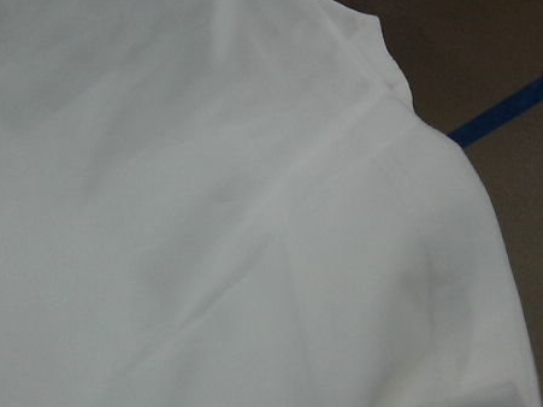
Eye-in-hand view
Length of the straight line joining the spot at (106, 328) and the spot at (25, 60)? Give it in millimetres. 145
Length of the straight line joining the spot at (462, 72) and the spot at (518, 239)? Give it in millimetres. 83
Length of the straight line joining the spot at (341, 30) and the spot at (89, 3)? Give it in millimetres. 117
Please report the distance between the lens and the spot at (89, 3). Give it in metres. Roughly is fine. 0.26
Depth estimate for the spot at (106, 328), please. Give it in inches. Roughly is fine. 12
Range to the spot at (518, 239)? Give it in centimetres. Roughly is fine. 26
